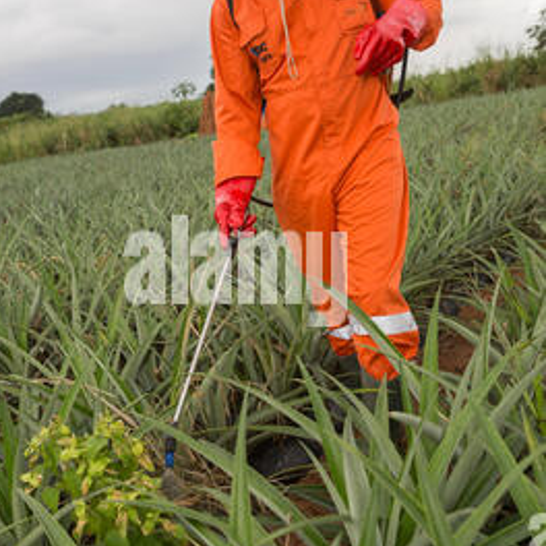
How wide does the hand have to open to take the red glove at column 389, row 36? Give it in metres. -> The red glove at column 389, row 36 is approximately 0.12 m in width.
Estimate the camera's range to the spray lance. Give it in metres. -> The camera is separated from the spray lance by 1.85 m.
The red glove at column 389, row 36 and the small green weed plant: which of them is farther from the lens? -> Checking the red glove at column 389, row 36 against the small green weed plant, the farther from the camera turns out to be the red glove.
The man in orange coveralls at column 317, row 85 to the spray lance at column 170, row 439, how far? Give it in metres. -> The 3D distance between the man in orange coveralls at column 317, row 85 and the spray lance at column 170, row 439 comes to 1.17 m.
